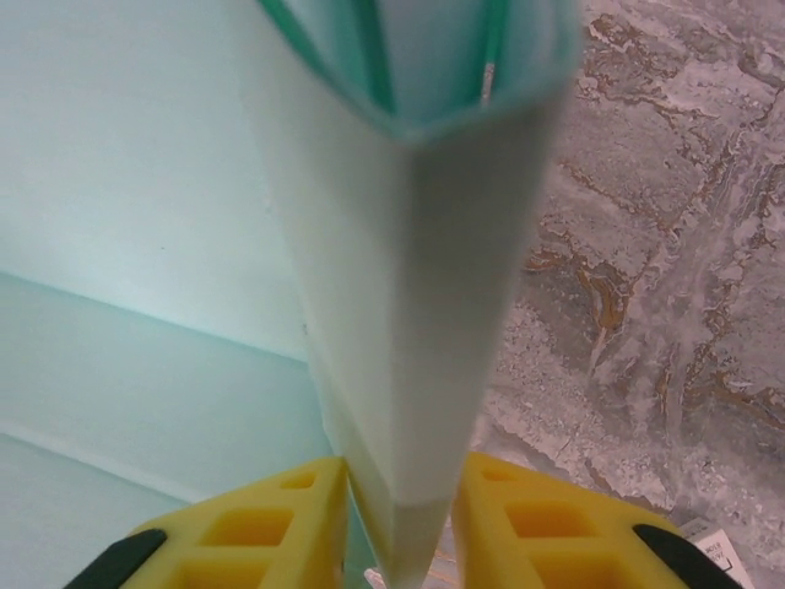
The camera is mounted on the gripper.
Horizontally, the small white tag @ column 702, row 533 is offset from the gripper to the right.
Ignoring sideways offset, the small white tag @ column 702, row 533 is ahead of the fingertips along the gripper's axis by 0.065 m.
